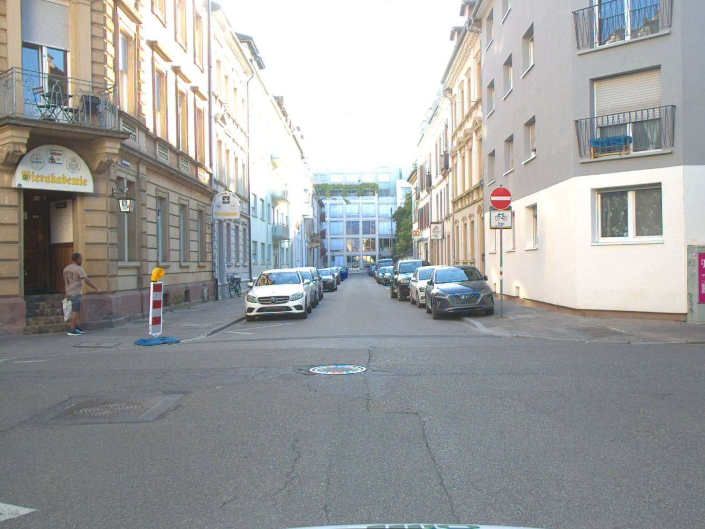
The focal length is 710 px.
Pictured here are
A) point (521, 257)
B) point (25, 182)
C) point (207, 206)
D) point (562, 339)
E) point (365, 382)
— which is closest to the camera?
point (365, 382)

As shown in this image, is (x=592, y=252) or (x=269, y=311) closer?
(x=592, y=252)

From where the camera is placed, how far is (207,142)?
30.2 meters

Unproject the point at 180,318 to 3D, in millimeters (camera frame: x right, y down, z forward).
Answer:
(-5041, 1507, 21226)

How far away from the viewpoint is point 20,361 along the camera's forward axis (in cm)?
1282

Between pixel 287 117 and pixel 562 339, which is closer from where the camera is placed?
pixel 562 339

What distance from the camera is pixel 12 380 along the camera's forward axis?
9.76 meters

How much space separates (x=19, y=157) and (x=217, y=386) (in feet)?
31.7

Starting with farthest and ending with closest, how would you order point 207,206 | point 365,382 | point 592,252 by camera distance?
point 207,206 → point 592,252 → point 365,382

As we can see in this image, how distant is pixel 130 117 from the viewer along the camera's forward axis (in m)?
19.2

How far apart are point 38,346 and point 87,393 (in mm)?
7001

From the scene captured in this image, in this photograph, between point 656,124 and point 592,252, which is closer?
point 656,124

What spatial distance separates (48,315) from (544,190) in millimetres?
13775

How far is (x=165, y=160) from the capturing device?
23.3m

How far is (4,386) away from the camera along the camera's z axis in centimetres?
932

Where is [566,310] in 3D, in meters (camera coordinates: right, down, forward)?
(5.83, 1.20, 19.14)

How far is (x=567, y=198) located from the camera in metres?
18.6

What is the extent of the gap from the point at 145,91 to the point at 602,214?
13.2 m

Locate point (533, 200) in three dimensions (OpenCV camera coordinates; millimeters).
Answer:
(5720, -1922, 22271)

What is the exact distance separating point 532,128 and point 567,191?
5.12 m

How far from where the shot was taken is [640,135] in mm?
16477

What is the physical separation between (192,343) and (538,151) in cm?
1190

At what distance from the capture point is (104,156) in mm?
17122
